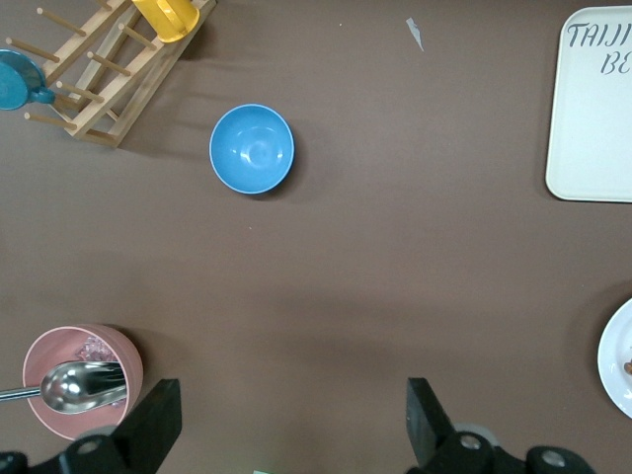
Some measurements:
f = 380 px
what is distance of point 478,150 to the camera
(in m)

around 0.574 m

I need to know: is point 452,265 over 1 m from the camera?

no

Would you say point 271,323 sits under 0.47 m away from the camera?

no

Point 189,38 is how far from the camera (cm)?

around 62.2 cm

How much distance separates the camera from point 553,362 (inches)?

around 22.9 in

